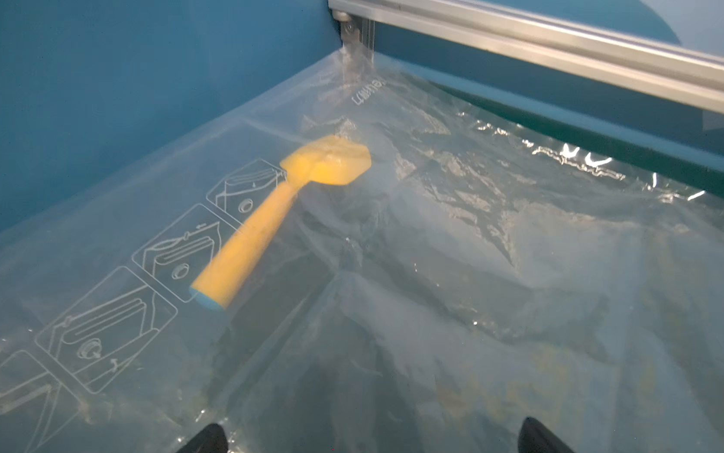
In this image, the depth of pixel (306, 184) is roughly 0.242 meters.
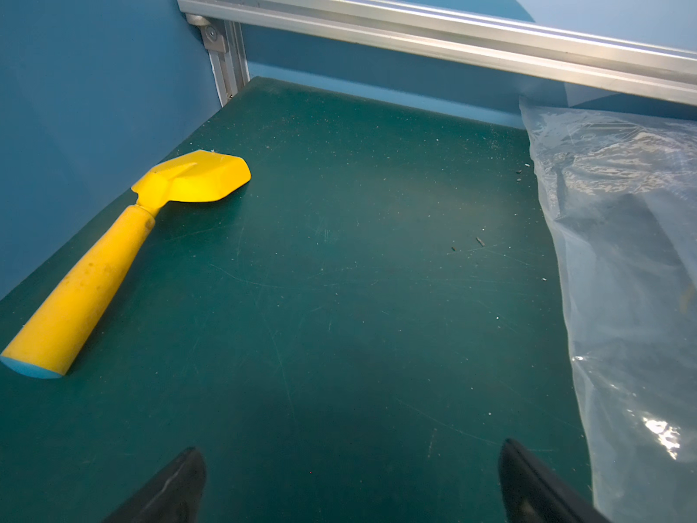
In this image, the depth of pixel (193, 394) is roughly 0.150 meters.
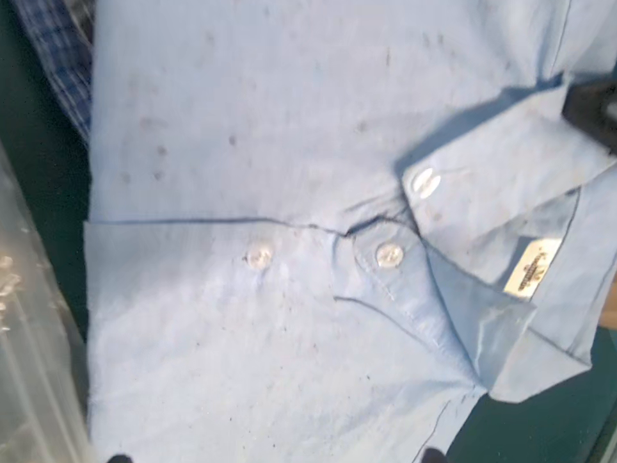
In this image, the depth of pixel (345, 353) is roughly 0.209 meters.
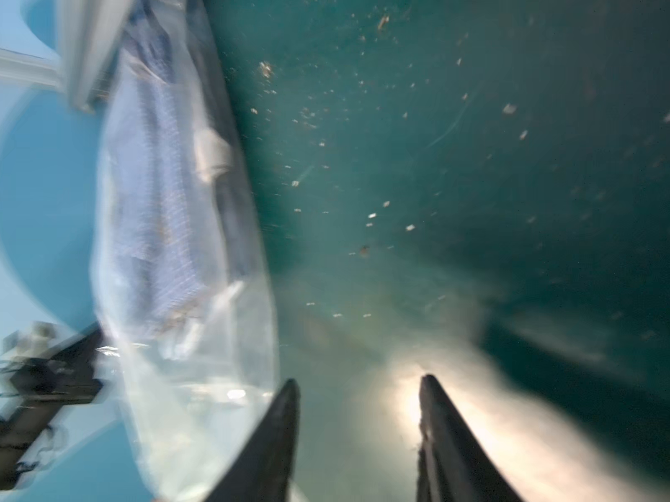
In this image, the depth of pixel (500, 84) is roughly 0.085 meters.
